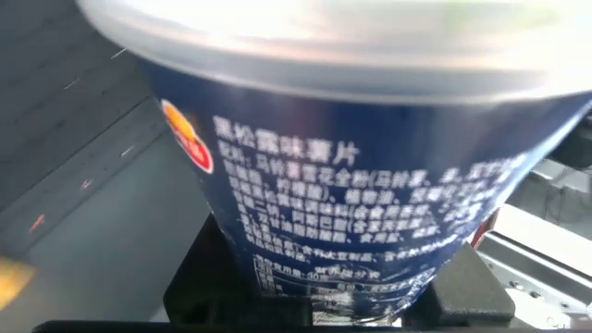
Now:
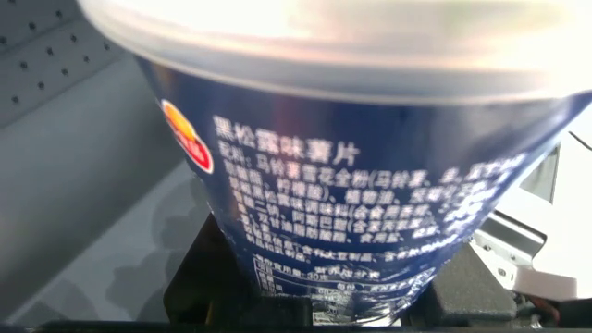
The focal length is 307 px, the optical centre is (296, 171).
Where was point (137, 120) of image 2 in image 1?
[179, 200]
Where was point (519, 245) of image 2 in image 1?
[570, 291]
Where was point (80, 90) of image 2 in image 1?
[128, 173]
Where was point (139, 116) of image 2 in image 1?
[180, 195]
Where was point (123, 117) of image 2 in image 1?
[166, 197]
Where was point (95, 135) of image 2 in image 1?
[144, 218]
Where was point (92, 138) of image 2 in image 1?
[142, 221]
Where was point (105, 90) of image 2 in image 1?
[149, 171]
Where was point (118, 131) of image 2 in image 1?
[163, 213]
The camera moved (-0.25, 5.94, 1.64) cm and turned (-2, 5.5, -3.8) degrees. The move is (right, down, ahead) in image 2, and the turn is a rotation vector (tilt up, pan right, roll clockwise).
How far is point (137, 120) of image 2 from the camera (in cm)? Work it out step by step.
Same point in image 1: (179, 200)
Lens distortion: small
Without the rotation = (179, 200) rotated by (2, -5.5, 3.8) degrees = (143, 181)
Disparity in y = 181 - 120 = 61 px
Pixels from centre = 181 - 171 = 10 px
Depth = (focal length × move down - pixels from centre × move ahead) / disparity = (307 × 5.94 - 10 × 1.64) / 61 = (1823.58 - 16.4) / 61 = 1807.18 / 61 = 29.6 cm
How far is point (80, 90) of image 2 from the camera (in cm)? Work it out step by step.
Same point in image 1: (128, 173)
Lens distortion: small
Without the rotation = (128, 173) rotated by (2, -5.5, 3.8) degrees = (88, 149)
Disparity in y = 149 - 90 = 59 px
Pixels from centre = 149 - 171 = -22 px
Depth = (focal length × move down - pixels from centre × move ahead) / disparity = (307 × 5.94 - (-22) × 1.64) / 59 = (1823.58 - (-36.08)) / 59 = 1859.66 / 59 = 31.5 cm
